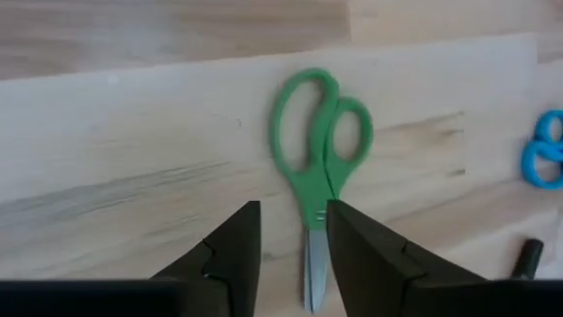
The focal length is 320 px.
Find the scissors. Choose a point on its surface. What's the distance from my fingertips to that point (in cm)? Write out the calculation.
Where the fingertips would meet: pixel (298, 216), depth ~ 11.0 cm
Scissors: pixel (561, 151), depth ~ 23.2 cm
Ahead = object depth - fingertip depth = 23.2 - 11.0 = 12.2 cm
Right of the fingertips ~ 20.3 cm
Down from the fingertips ~ -2.5 cm
Straight-line distance = sqrt(ahead**2 + right**2 + down**2) = sqrt(12.2**2 + 20.3**2 + (-2.5)**2) = 23.8 cm
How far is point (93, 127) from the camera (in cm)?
12.6
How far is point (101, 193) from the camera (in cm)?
13.0
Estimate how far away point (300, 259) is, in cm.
16.7
